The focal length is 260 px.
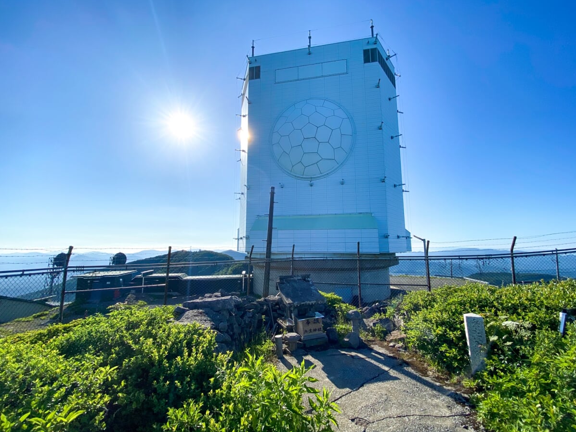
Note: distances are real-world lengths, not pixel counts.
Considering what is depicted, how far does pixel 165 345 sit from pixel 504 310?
5269 mm

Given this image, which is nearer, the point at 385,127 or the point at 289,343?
the point at 289,343

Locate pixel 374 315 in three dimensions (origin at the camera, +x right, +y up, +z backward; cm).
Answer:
(280, -320, -844)

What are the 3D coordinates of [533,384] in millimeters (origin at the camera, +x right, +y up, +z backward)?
(2513, -1721, -2680)

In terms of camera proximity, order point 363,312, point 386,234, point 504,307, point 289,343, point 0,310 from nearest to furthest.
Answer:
1. point 504,307
2. point 289,343
3. point 363,312
4. point 0,310
5. point 386,234

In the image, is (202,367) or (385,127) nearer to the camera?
(202,367)

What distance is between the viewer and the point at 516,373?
3.06 metres

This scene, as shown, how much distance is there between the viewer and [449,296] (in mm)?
5943

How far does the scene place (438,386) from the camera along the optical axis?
13.7ft

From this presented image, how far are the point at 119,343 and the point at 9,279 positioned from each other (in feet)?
16.9

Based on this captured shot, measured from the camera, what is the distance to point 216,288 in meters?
16.0

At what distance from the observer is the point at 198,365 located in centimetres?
266

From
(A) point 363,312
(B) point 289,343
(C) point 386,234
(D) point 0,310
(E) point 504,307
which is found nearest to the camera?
(E) point 504,307

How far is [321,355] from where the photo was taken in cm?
590

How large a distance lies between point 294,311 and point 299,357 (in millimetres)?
982

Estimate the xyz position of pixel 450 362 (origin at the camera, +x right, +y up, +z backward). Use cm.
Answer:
(276, -250, -445)

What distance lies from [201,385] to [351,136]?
58.1 feet

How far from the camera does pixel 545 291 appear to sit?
4558 mm

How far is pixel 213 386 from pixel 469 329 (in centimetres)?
386

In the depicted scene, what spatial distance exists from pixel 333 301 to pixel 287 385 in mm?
7037

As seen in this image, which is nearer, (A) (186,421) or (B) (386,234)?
(A) (186,421)

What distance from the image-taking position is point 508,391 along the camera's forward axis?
3014 millimetres

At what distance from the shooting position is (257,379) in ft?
7.13
